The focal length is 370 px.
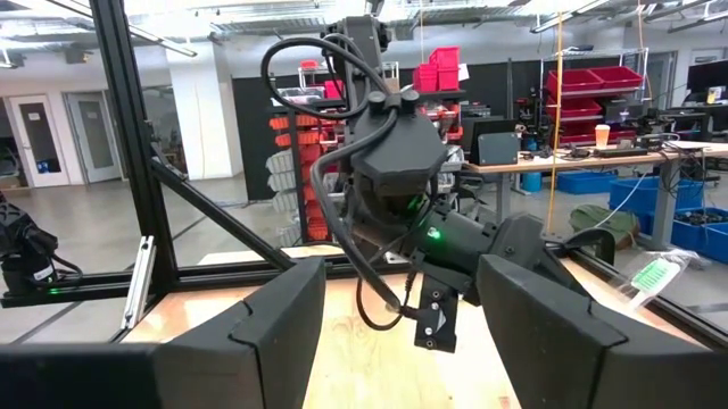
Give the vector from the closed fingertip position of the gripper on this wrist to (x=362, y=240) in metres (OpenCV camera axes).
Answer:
(-0.013, 0.013, 0.223)

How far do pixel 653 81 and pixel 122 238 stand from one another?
6319mm

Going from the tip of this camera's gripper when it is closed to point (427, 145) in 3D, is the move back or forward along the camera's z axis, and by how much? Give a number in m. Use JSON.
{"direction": "forward", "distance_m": 0.146}

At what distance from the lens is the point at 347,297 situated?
583mm

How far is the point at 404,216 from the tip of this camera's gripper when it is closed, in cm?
17.4

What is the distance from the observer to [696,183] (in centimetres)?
267.8

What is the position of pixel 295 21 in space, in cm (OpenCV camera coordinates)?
(-94.0, -246.9, 487.8)

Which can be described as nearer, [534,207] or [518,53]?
[534,207]

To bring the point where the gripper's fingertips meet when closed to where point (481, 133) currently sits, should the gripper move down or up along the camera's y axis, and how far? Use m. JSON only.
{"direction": "up", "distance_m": 0.445}

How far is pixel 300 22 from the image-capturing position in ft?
16.070

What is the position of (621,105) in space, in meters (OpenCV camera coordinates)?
(2.568, -1.007, 3.640)

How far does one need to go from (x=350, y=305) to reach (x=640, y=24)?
5679 millimetres

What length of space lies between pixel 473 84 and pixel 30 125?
5.765m

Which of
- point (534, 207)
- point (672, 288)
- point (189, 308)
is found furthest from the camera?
point (534, 207)

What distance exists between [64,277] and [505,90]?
16.195 feet

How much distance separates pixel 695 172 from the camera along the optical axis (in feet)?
8.495

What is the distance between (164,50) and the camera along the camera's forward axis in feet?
16.009

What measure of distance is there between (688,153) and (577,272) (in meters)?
2.269

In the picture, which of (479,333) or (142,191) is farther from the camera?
(142,191)

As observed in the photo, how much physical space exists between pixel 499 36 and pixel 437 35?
0.834 m

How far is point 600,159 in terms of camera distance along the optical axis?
217.5 cm

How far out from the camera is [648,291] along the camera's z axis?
0.274 m

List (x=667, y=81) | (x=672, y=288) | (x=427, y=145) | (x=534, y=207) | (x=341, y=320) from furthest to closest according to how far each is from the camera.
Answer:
(x=667, y=81)
(x=534, y=207)
(x=672, y=288)
(x=341, y=320)
(x=427, y=145)

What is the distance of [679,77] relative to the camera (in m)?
4.499

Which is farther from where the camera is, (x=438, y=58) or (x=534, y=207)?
(x=534, y=207)

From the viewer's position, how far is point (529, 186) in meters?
3.854

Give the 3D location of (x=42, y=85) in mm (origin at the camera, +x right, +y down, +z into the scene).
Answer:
(-4105, -1523, 4614)
